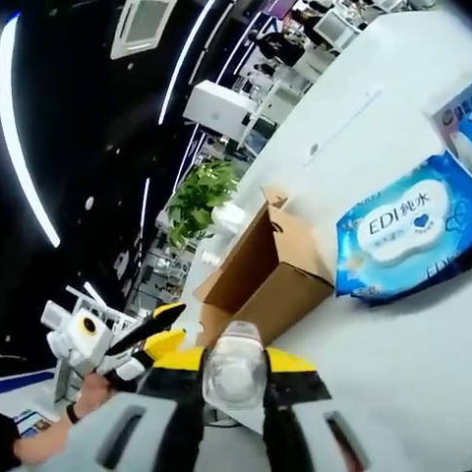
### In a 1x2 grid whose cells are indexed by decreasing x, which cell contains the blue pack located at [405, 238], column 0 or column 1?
Column 0.

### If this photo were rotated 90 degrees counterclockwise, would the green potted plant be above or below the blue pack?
Below.

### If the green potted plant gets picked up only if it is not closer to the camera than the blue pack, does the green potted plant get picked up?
Yes.

